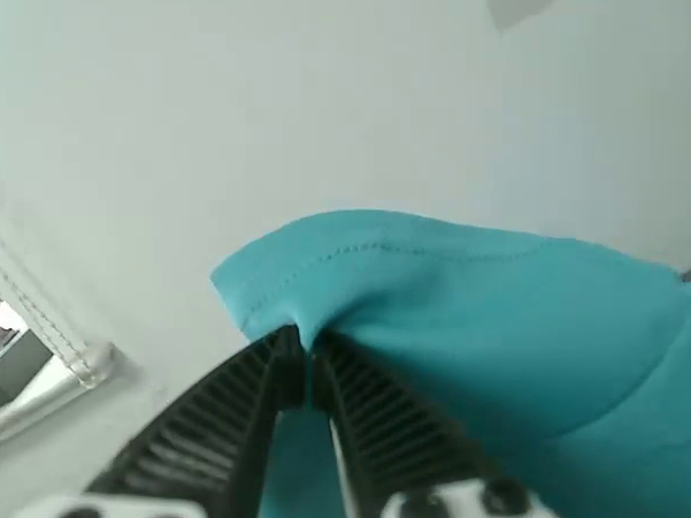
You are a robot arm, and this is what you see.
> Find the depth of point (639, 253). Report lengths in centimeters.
The depth is 56.6 centimeters.
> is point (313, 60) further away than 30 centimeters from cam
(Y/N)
Y
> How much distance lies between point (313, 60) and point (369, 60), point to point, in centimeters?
My estimate is 5.3 centimeters.
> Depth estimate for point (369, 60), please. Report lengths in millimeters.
Roughly 488 millimeters.
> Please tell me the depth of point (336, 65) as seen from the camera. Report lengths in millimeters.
Point (336, 65) sits about 487 millimeters away.
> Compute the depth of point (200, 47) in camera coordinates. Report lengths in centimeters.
Looks like 47.5 centimeters.
